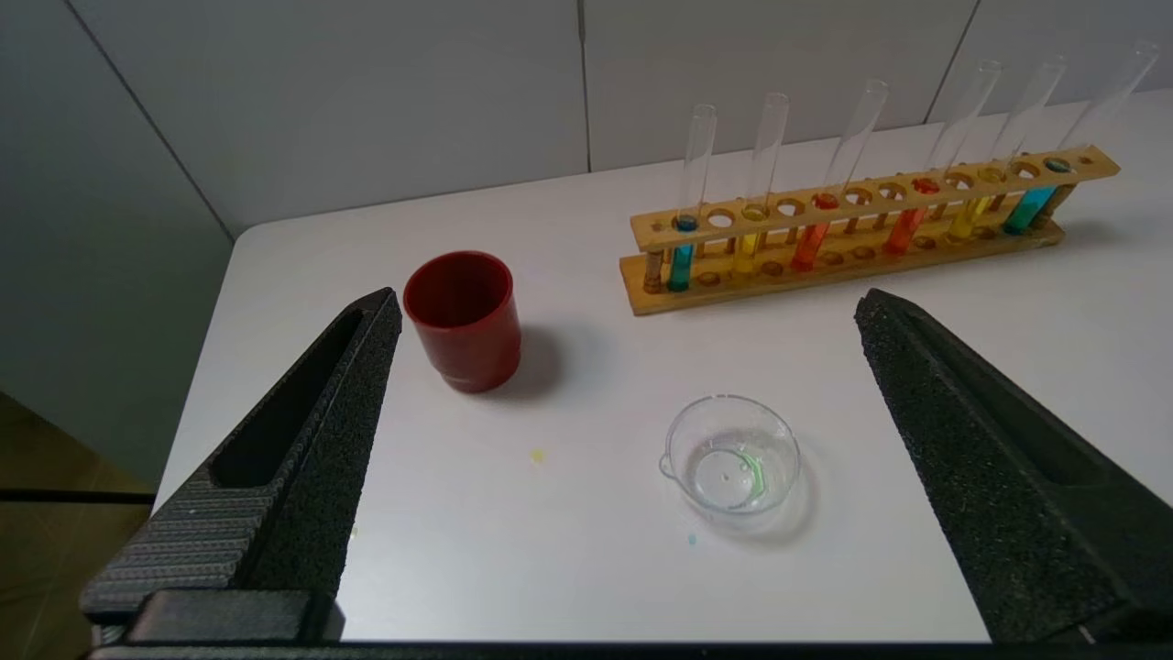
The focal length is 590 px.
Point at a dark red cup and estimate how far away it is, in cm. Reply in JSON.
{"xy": [458, 294], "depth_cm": 48.4}
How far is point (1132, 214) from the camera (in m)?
0.57
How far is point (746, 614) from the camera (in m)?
0.37
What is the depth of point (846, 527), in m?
0.40
